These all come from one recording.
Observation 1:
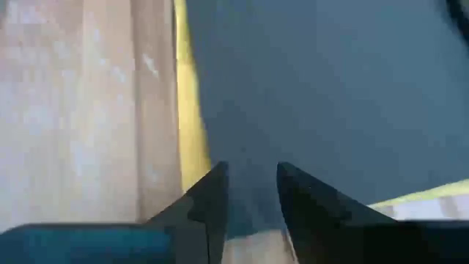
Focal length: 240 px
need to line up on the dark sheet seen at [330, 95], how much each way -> The offset is 5.1 centimetres to the right and 2.4 centimetres up.
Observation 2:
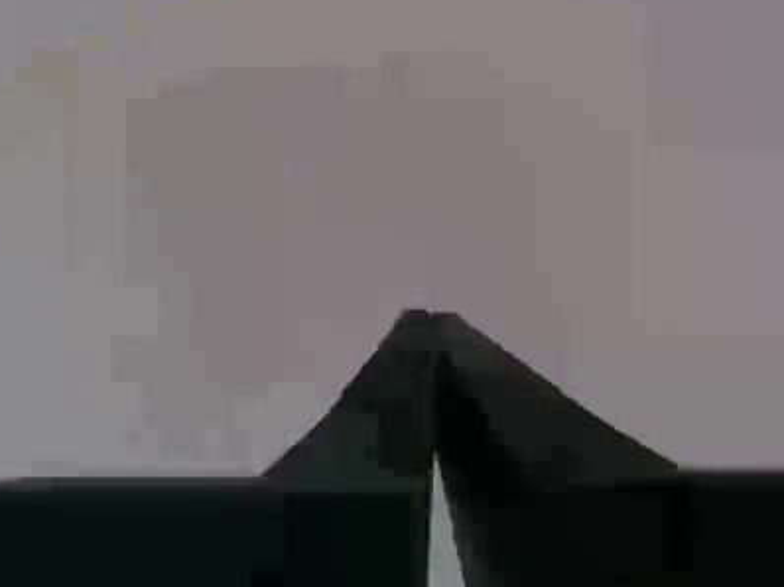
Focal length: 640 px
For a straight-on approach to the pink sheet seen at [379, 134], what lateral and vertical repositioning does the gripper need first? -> You'd go 1.1 centimetres to the left and 3.0 centimetres up.
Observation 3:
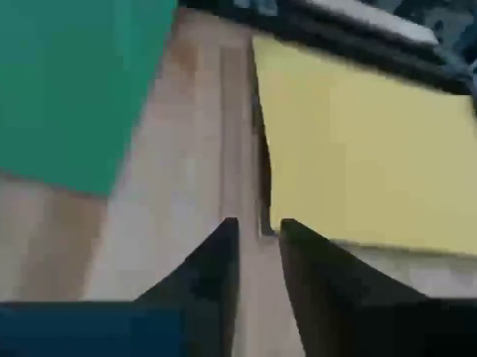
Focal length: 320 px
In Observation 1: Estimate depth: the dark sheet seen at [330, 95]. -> The depth is 15.5 centimetres.
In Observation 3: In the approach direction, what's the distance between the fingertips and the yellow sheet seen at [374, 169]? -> Roughly 17.4 centimetres.
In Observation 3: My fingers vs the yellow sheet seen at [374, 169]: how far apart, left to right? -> About 11.2 centimetres to the right.
